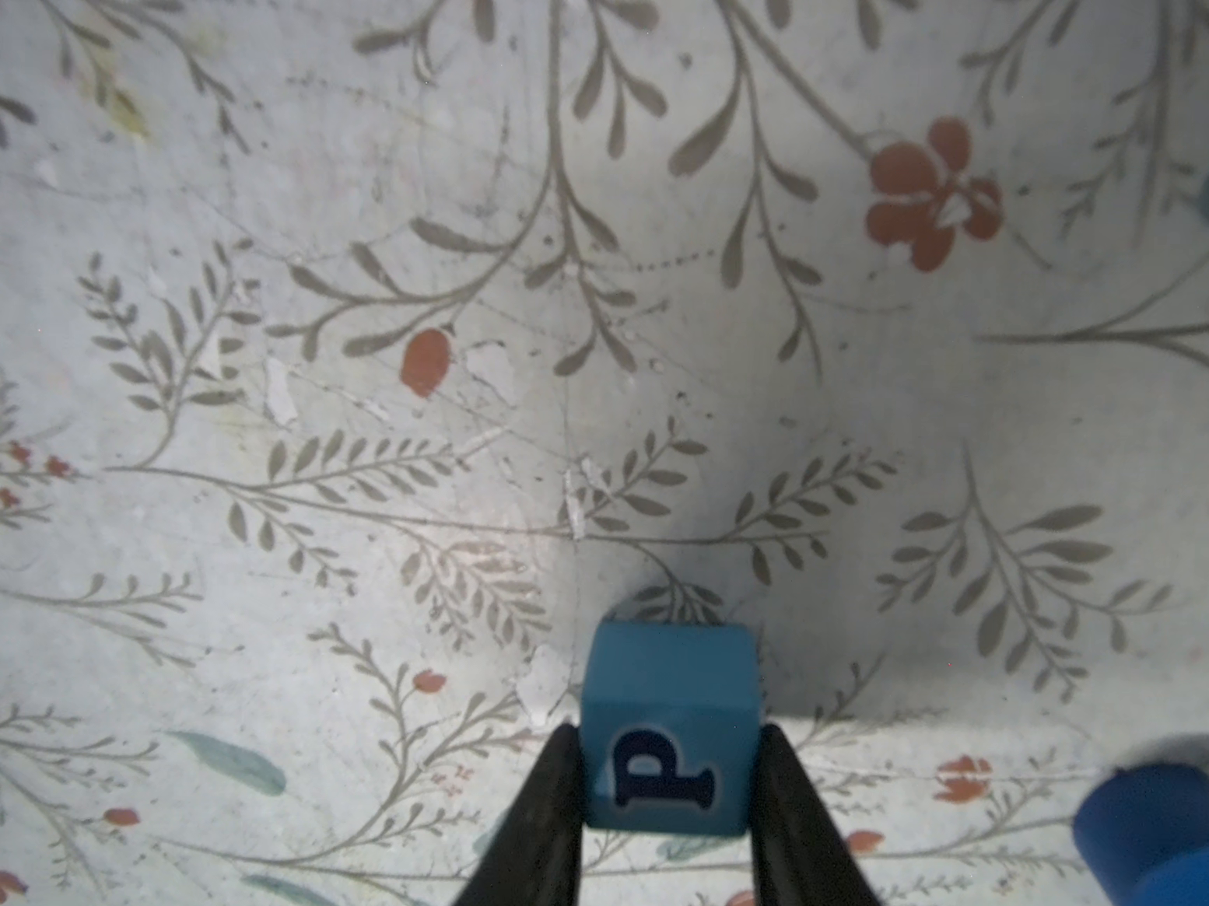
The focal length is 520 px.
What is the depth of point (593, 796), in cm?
8.5
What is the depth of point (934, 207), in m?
0.07
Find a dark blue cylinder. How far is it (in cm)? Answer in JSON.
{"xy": [1192, 869], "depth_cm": 9.3}
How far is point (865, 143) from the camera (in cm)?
7.3
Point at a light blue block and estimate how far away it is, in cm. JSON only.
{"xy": [668, 730], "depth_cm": 8.2}
